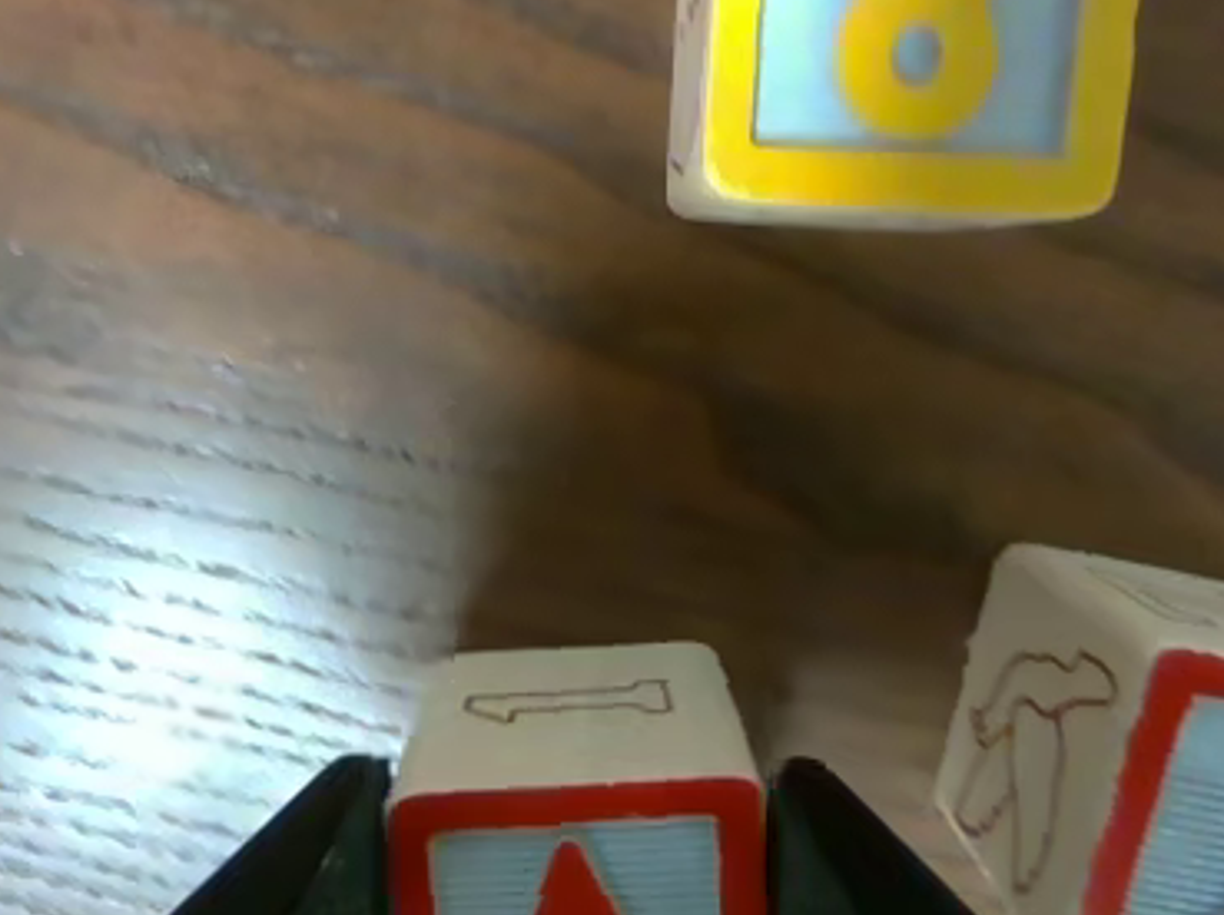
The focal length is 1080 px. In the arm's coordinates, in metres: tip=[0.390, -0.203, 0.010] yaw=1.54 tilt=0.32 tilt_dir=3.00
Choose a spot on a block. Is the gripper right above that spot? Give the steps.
Block: pixel (578, 860)
Going straight down, the gripper lands at: (558, 813)
Gap right in the picture ≈ 0.001 m
Gap up in the picture ≈ 0.003 m
Picture right, in the arm's axes = (cos(yaw), sin(yaw)) = (cos(1.54), sin(1.54)) = (0.031, 1.000)
Picture up, in the arm's axes = (-sin(yaw), cos(yaw)) = (-1.000, 0.031)
Move = gap right × picture right + gap up × picture up = 0.001 × (0.031, 1.000) + 0.003 × (-1.000, 0.031) = (-0.003, 0.001) m
New position = tip + move = (0.390, -0.203) + (-0.003, 0.001) = (0.387, -0.202) m
Distance to move = √((-0.003)² + 0.001²) = 0.003 m
Lined up (within 0.02 m)? 0.003 < 0.02, so yes
